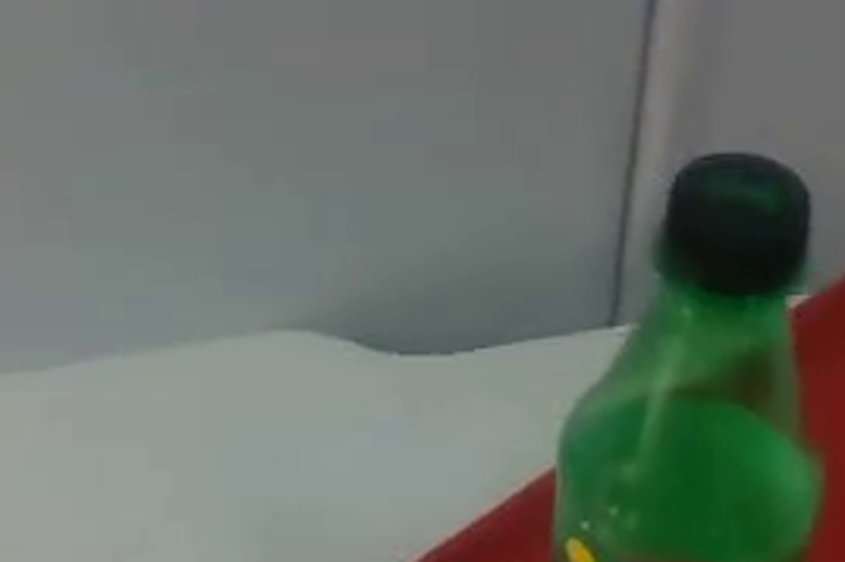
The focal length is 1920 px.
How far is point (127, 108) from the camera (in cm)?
62.2
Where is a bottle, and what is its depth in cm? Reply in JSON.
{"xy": [686, 466], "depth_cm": 41.1}
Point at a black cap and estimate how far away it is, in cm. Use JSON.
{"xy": [736, 224], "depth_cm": 37.5}
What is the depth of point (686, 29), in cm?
66.7
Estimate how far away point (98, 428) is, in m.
0.67
